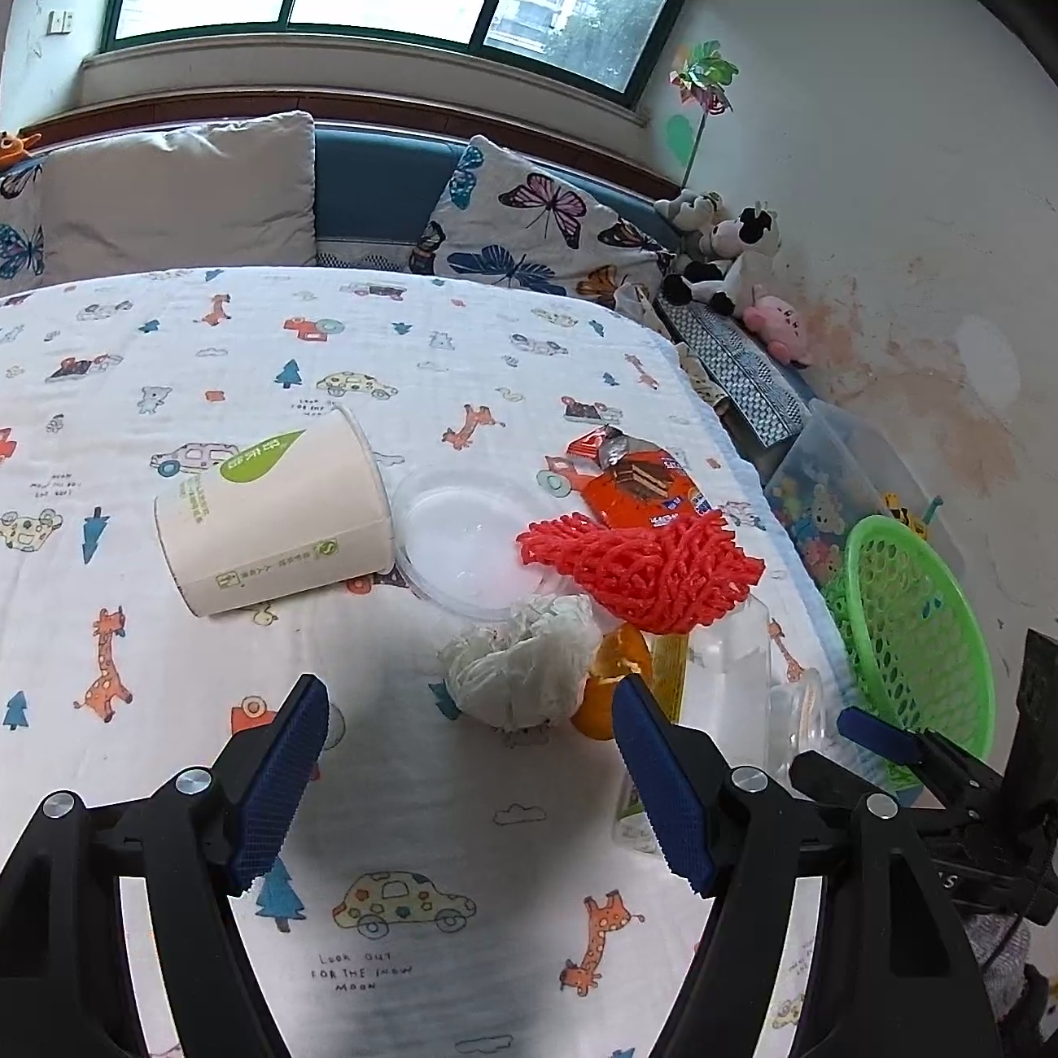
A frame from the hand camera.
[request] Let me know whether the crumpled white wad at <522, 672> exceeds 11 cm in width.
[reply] nope
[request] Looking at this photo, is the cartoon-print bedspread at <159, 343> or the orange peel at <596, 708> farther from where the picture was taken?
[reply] the cartoon-print bedspread
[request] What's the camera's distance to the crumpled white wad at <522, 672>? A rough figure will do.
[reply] 17 cm
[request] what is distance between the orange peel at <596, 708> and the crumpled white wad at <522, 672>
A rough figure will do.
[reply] 4 cm
